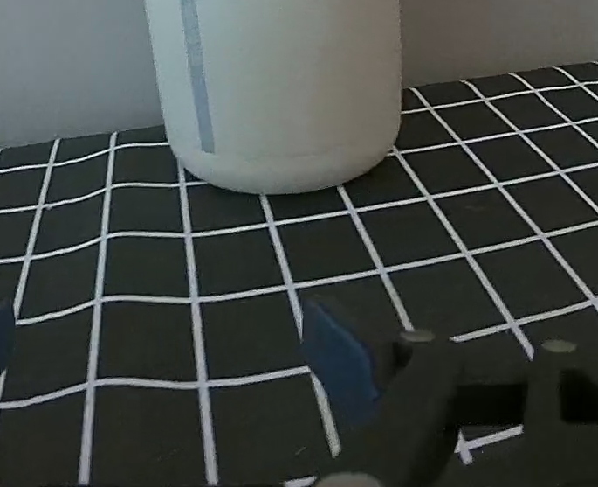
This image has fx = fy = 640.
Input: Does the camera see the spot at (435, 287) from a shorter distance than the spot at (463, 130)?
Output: yes
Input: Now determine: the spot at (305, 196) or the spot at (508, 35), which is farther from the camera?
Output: the spot at (508, 35)
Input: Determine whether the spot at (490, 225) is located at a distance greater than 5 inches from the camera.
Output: yes
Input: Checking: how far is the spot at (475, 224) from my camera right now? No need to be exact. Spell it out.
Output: twelve inches
